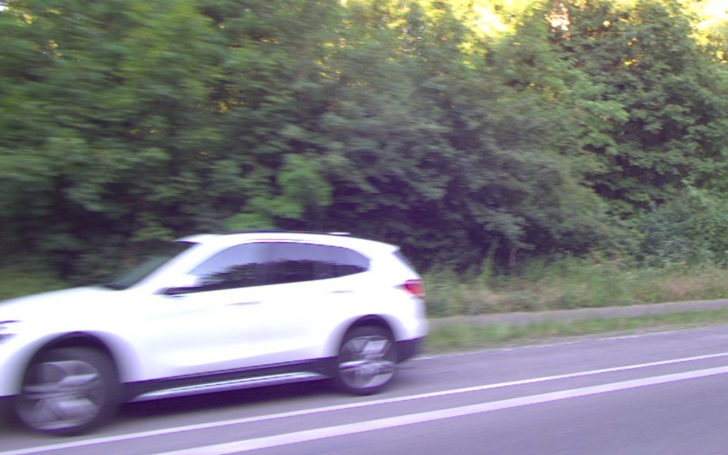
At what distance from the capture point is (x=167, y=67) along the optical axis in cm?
1092

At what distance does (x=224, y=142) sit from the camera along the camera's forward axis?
1443cm

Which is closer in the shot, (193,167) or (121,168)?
(121,168)

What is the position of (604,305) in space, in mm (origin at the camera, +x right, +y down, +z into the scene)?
(5857, 1814, 14946)

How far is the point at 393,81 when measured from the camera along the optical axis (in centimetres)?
1343

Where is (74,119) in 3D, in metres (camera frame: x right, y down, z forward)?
(-4.82, -1.74, 10.75)

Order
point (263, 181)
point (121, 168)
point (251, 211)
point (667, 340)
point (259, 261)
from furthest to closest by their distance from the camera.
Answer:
point (263, 181)
point (251, 211)
point (121, 168)
point (667, 340)
point (259, 261)

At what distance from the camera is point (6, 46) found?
1017 cm

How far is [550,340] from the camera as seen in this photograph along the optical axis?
945 cm

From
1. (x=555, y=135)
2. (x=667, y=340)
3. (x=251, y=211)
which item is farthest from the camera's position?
(x=555, y=135)

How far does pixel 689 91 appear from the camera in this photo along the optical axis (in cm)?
2082

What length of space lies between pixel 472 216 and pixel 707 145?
1184 cm

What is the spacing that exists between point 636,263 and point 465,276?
621cm

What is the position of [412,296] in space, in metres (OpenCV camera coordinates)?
(0.53, 0.71, 6.71)

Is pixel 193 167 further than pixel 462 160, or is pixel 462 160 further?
pixel 462 160

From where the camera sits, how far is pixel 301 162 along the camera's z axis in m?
11.8

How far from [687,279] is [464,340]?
1112 centimetres

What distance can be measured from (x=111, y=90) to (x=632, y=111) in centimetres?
1639

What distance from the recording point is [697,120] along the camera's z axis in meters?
21.2

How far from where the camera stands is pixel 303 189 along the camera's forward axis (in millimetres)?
12791

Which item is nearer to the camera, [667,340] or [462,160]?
[667,340]

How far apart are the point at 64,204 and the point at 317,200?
16.4ft

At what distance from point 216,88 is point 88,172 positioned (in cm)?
534
